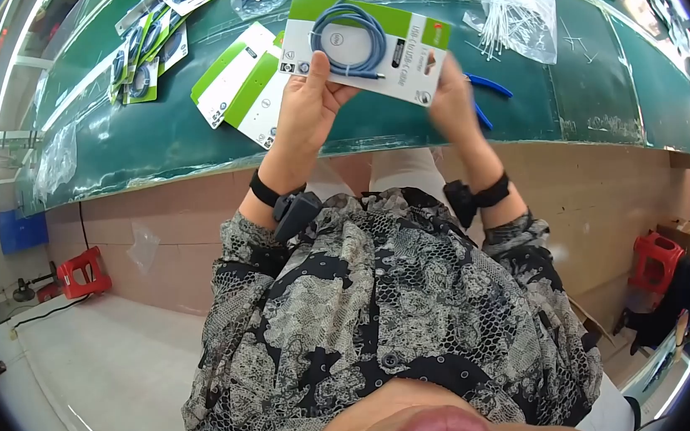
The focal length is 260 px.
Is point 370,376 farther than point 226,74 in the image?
No

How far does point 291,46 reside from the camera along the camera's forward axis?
0.24 m

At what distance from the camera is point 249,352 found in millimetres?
194

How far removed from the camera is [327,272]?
25.0 cm

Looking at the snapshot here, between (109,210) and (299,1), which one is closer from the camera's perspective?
(299,1)

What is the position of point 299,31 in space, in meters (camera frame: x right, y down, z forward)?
(-0.051, -0.206, 0.231)

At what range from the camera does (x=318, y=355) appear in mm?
178

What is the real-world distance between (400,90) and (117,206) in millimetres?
1854

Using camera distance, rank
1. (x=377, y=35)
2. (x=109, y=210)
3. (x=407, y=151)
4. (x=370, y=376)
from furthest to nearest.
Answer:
(x=109, y=210), (x=407, y=151), (x=377, y=35), (x=370, y=376)

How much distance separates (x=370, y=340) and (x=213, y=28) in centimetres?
60.0

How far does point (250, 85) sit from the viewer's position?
1.193 feet

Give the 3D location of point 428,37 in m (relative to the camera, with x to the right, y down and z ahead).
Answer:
(0.089, -0.184, 0.209)

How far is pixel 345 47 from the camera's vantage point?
235mm

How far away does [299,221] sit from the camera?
0.992 ft

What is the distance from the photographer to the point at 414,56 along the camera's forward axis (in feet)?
0.74

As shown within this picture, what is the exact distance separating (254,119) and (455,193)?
1.100ft

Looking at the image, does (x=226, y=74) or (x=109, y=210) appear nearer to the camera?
(x=226, y=74)

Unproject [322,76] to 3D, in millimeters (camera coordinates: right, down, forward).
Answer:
(-24, -148, 245)

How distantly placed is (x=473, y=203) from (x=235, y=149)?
40.1cm

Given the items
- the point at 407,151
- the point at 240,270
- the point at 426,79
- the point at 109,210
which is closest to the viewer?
the point at 426,79

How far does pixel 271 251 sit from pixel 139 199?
1.47m

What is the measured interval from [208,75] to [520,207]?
0.56 m

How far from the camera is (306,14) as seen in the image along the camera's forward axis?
0.22 meters
